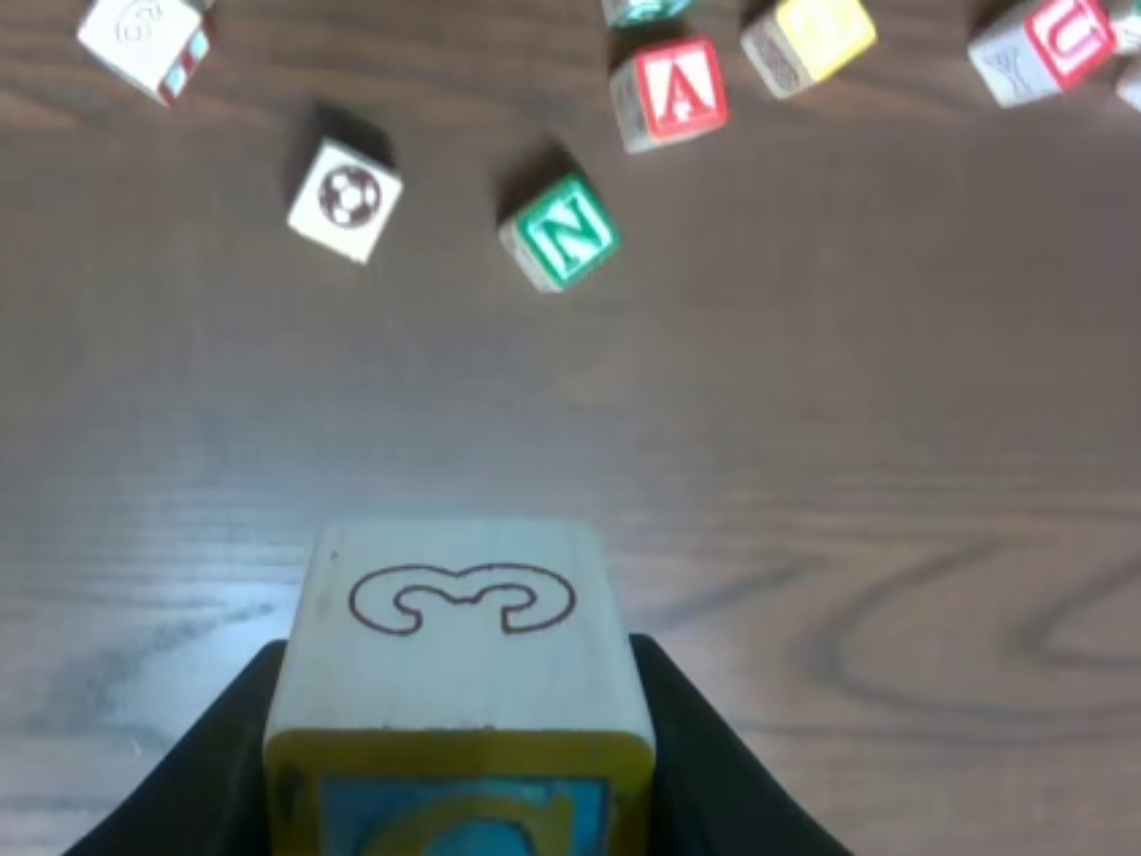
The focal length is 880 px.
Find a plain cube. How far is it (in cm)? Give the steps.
Location: (353, 190)
Edges: (323, 246), (366, 159)
Size in the image = sqrt((366 - 323)^2 + (246 - 159)^2) = 97 px
Real size ≈ 3.3 cm
Depth = focal length * real size / size in the image = 880 * 3.3 / 97 = 29.9 cm
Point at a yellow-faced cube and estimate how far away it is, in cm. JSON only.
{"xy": [817, 31], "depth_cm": 31.3}
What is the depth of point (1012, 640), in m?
0.38
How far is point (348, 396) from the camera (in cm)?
33.5
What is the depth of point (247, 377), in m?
0.33
